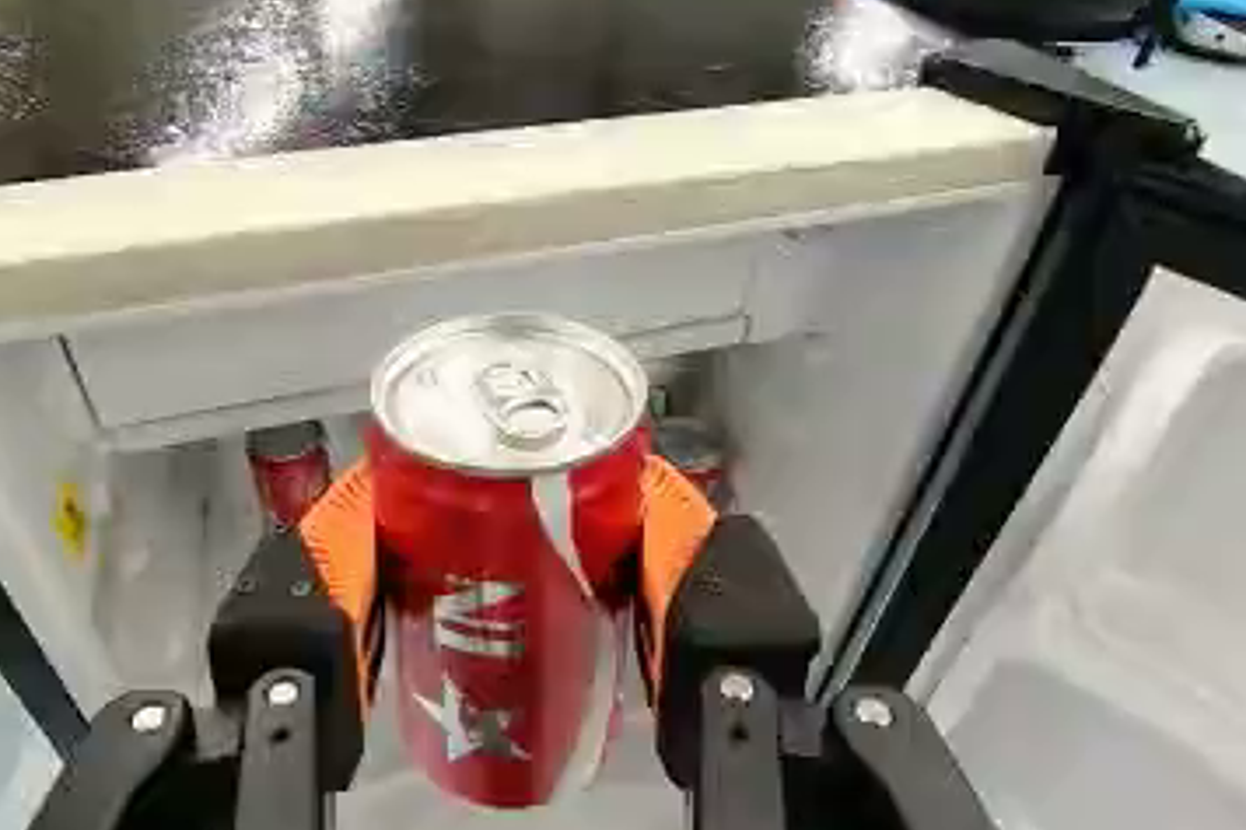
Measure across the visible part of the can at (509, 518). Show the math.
True span ≈ 11.2 cm
Edge pixels: (509, 316), (509, 807)
Apparent span = 807 - 316 = 491 px
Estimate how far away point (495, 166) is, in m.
0.28
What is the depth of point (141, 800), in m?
0.11
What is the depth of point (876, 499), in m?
0.44
